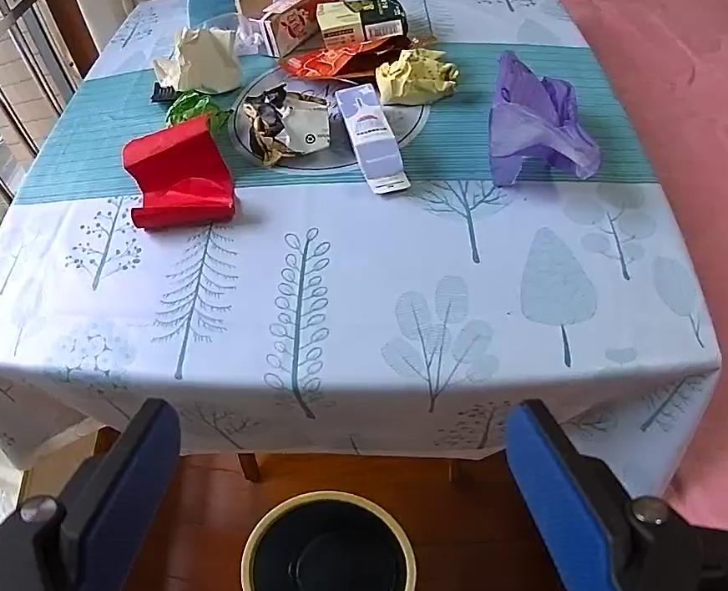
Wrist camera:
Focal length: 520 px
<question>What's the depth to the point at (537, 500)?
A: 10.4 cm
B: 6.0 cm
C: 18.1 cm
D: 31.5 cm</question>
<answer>A</answer>
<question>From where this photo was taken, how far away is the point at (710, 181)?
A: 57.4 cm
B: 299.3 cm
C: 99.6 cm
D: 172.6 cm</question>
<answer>A</answer>
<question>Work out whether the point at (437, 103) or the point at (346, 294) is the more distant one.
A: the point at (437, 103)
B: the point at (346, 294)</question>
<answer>A</answer>
